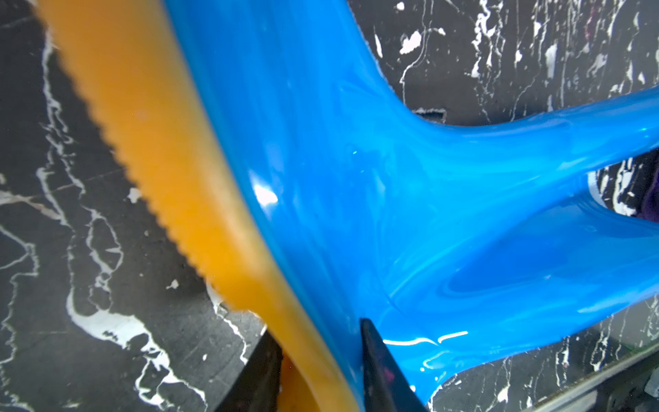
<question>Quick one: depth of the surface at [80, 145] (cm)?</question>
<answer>9.0</answer>
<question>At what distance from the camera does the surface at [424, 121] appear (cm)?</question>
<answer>13.3</answer>
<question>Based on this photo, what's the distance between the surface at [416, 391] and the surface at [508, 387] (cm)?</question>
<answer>11.4</answer>
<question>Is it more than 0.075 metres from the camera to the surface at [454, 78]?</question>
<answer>yes</answer>
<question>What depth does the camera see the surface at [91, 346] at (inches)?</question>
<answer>4.1</answer>
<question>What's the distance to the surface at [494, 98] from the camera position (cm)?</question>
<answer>14.6</answer>
